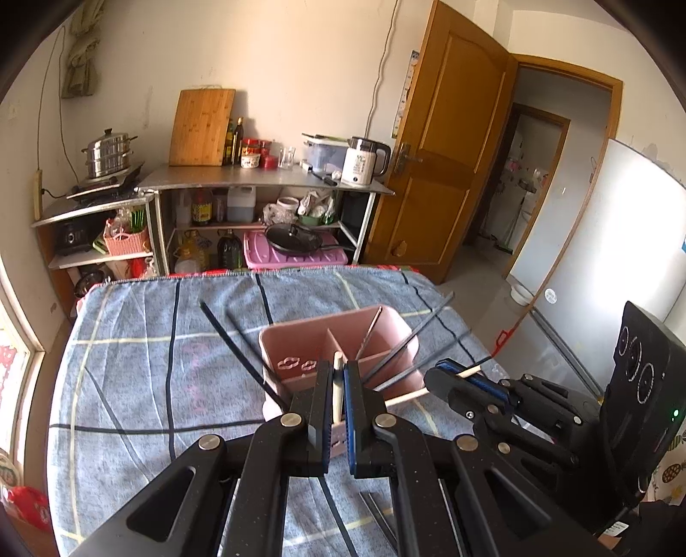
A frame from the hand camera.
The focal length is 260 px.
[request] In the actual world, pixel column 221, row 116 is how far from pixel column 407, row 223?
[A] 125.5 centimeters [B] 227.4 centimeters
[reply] A
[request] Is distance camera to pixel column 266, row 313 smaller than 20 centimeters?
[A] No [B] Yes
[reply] A
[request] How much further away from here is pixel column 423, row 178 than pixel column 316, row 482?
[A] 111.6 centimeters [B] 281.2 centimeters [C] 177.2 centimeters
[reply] A
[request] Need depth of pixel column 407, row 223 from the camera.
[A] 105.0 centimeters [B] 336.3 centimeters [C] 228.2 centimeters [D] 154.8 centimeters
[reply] D
